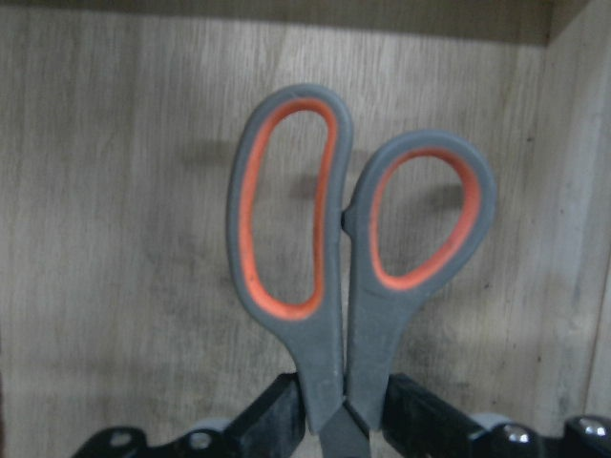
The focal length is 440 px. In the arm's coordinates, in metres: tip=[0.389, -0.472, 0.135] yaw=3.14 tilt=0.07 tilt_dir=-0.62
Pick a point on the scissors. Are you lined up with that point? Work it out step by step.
Scissors: pixel (345, 403)
Going straight down, the gripper lands at: (340, 390)
Error right in the picture ≈ 0.001 m
Error up in the picture ≈ 0.009 m, after correcting for the viewing angle (in raw pixels, the point is below the landing spot)
Picture right, in the arm's axes = (cos(yaw), sin(yaw)) = (cos(3.14), sin(3.14)) = (-1.000, 0.002)
Picture up, in the arm's axes = (-sin(yaw), cos(yaw)) = (-0.002, -1.000)
Move = error right × picture right + error up × picture up = 0.001 × (-1.000, 0.002) + 0.009 × (-0.002, -1.000) = (-0.001, -0.009) m
Goal = tip + move = (0.389, -0.472) + (-0.001, -0.009) = (0.388, -0.481) m
Length of the move = √((-0.001)² + (-0.009)²) = 0.009 m
Lined up (within 0.02 m)? 0.009 < 0.02, so yes
